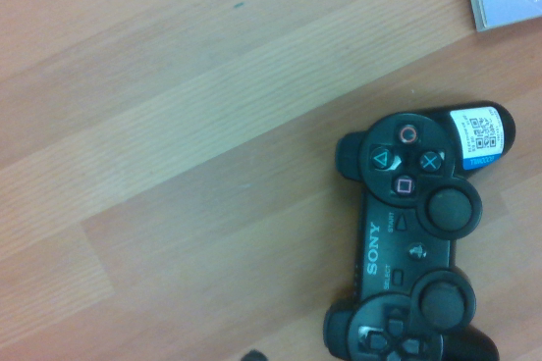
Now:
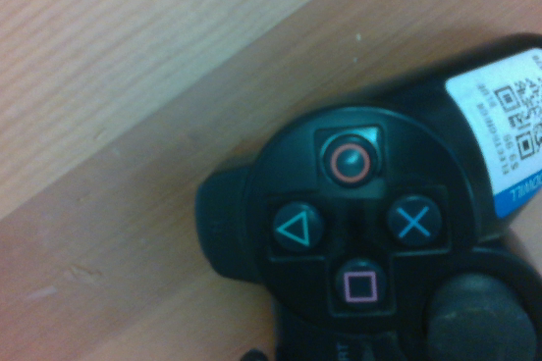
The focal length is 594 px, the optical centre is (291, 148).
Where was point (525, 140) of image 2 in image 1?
[480, 141]
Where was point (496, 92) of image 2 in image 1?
[470, 119]
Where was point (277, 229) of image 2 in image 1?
[374, 157]
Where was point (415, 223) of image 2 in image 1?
[430, 162]
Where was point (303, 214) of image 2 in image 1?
[386, 153]
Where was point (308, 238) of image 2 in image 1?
[386, 163]
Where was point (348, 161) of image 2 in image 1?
[407, 134]
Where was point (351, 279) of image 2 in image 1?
[401, 182]
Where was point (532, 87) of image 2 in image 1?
[486, 121]
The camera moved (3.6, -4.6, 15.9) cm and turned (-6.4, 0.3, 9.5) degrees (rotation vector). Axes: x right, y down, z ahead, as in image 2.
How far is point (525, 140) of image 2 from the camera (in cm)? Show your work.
Same point in image 1: (480, 141)
Lens distortion: small
Corrected for the turn = (480, 141) rotated by (6.4, -0.3, -9.5) degrees = (469, 43)
Shift in y = 43 - 140 = -97 px
Pixels from centre = 43 - 148 = -105 px
Depth = (focal length × move down - pixels from centre × move ahead) / shift = (594 × (-4.6) - (-105) × 15.9) / (-97) = (-2732.4 - (-1669.5)) / (-97) = -1062.9 / (-97) = 11.0 cm
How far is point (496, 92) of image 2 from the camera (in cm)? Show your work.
Same point in image 1: (470, 119)
Lens distortion: small
Corrected for the turn = (470, 119) rotated by (6.4, -0.3, -9.5) degrees = (456, 23)
Shift in y = 23 - 92 = -69 px
Pixels from centre = 23 - 148 = -125 px
Depth = (focal length × move down - pixels from centre × move ahead) / shift = (594 × (-4.6) - (-125) × 15.9) / (-69) = (-2732.4 - (-1987.5)) / (-69) = -744.9 / (-69) = 10.8 cm
